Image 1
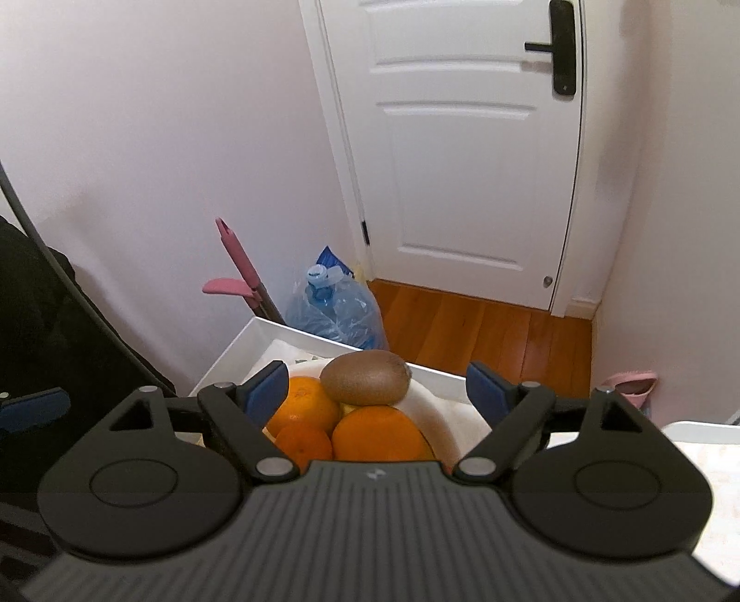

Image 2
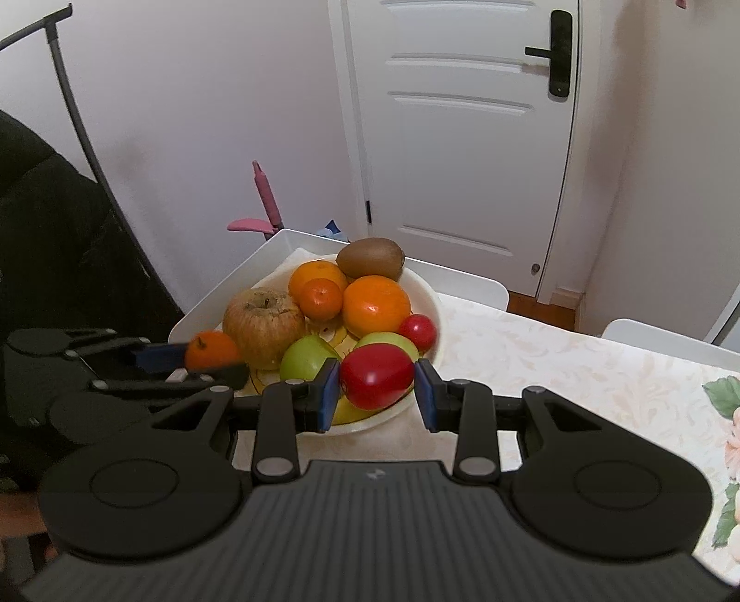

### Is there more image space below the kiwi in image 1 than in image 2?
no

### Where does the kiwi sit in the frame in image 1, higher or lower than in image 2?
lower

